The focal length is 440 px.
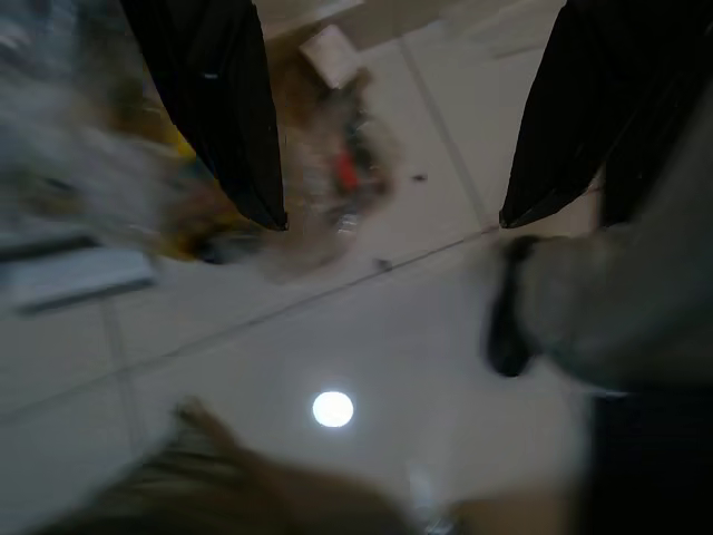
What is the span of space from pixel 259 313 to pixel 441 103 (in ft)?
1.326

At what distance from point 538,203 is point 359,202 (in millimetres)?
508

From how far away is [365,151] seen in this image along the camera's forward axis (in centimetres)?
61.2

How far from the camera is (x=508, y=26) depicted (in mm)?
659

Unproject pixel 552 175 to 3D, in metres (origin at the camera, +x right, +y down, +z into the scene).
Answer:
(0.040, -0.021, 0.091)

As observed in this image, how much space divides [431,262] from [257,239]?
0.246 m

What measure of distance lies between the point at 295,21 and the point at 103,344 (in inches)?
20.32

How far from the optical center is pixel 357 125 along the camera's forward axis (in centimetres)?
61.5

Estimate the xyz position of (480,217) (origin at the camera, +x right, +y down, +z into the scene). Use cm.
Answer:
(17.5, -8.3, 63.4)

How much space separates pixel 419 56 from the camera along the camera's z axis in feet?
2.168

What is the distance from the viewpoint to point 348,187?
0.587 meters

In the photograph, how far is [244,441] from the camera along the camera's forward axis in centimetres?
61.1

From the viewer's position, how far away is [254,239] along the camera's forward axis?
0.628 metres

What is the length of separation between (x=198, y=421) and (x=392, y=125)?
0.501 m

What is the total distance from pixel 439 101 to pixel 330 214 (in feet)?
0.802

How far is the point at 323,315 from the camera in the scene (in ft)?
2.044

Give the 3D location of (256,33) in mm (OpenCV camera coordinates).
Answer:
(-19, -45, 82)

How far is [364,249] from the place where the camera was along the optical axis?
0.630 meters
